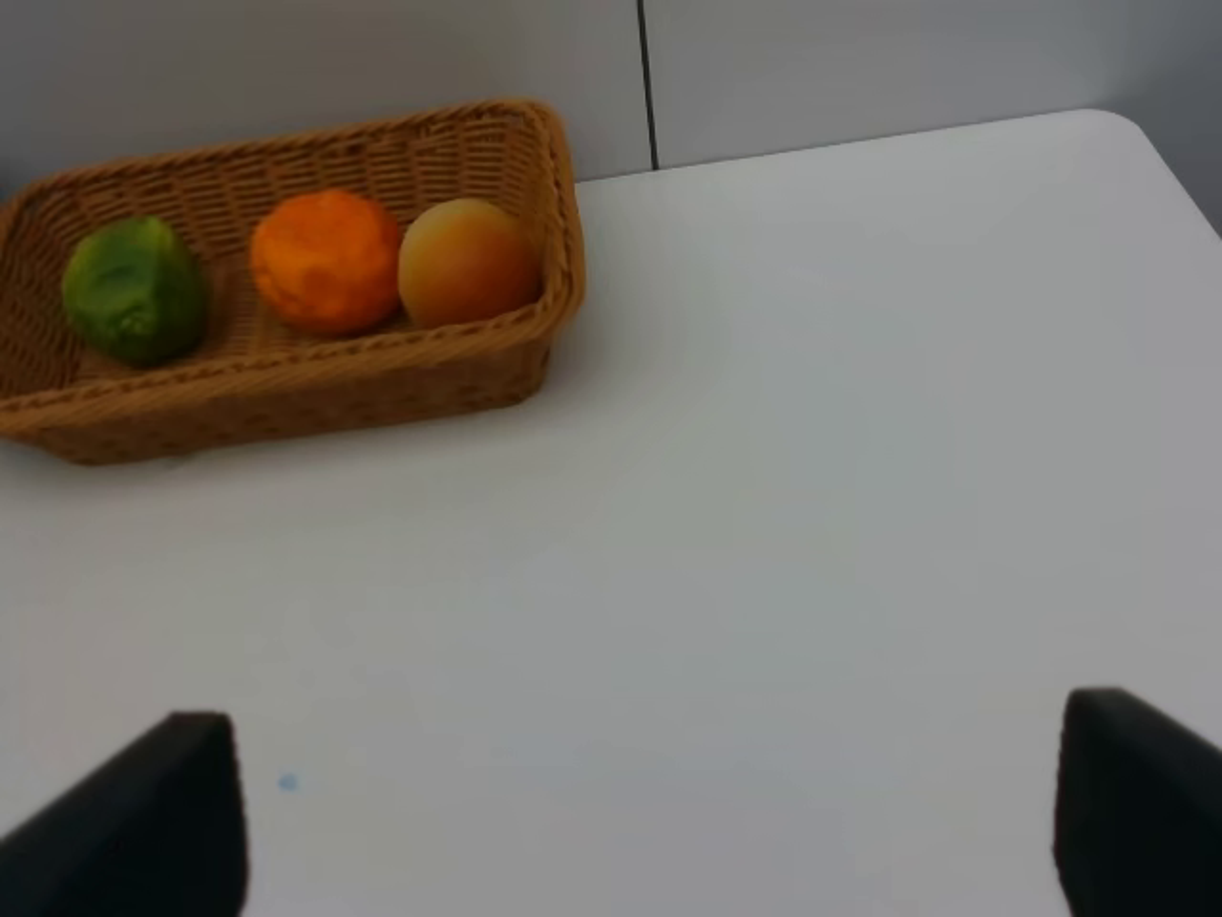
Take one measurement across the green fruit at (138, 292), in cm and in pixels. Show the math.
True size ≈ 6.5 cm
Endpoints: (71, 326), (196, 264)
Size in the image = √((196 - 71)² + (326 - 264)²) = 140 px
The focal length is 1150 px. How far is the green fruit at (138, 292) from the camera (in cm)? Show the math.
Distance = focal length · true size / size in the image = 1150 · 6.5 / 140 = 53.4 cm
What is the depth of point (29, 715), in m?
0.47
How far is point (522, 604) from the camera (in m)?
0.47
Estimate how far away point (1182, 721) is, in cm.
40.6
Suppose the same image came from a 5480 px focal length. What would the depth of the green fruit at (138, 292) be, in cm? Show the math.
Distance = focal length · true size / size in the image = 5480 · 6.5 / 140 = 254.4 cm
